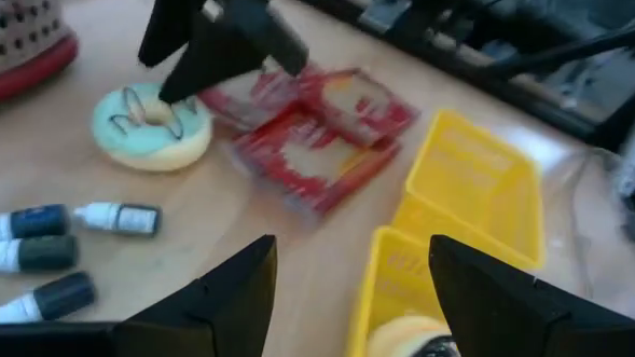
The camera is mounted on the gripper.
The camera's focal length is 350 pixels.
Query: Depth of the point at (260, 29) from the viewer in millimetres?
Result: 210
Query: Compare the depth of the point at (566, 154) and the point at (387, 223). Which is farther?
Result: point at (566, 154)
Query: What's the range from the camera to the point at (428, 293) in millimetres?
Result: 250
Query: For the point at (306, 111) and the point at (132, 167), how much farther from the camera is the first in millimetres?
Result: 87
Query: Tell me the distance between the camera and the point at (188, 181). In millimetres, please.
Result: 269
